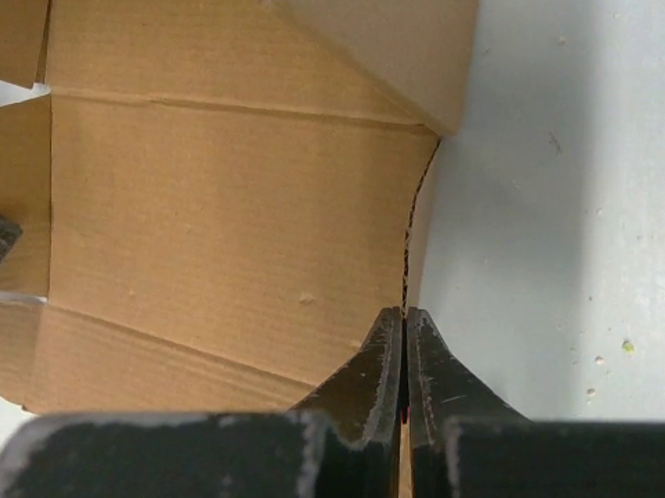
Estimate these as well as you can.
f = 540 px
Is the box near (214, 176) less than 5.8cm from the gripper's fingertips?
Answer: no
